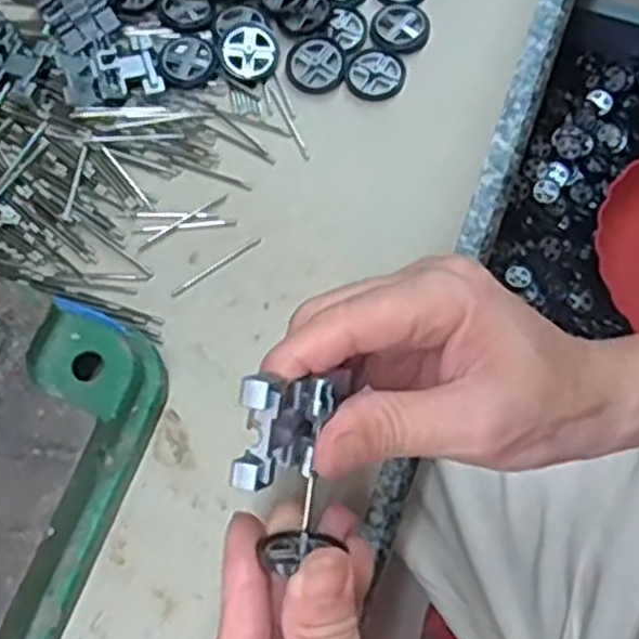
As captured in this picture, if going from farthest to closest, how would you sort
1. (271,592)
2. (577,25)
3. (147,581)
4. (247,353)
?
(577,25), (247,353), (147,581), (271,592)

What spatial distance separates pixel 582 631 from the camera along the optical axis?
0.462 m

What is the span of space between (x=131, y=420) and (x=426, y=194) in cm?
15.8

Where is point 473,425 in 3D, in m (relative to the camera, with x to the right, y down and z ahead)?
(0.046, 0.032, 0.252)

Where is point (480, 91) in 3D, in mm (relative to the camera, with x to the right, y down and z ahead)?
(74, -105, 389)

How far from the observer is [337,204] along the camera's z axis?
0.364 metres

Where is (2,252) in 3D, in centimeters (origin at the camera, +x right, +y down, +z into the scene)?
(-13.3, -2.8, 35.0)

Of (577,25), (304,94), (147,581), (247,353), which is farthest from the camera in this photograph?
(577,25)

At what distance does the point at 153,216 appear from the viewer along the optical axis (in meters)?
0.362

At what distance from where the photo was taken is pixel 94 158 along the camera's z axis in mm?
368

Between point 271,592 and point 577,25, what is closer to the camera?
point 271,592

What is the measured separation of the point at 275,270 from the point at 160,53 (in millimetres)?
120

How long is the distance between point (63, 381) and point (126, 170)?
4.28 inches

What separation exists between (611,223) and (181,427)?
61.4 centimetres

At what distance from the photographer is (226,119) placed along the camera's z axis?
1.250 ft

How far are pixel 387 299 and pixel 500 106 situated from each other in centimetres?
17.7

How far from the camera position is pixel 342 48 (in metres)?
0.393

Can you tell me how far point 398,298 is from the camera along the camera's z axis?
25.2 centimetres

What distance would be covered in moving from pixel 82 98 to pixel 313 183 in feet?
0.364

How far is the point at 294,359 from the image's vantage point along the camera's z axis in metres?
0.243

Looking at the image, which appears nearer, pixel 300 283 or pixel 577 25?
pixel 300 283

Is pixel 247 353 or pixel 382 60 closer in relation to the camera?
pixel 247 353

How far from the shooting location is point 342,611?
238mm
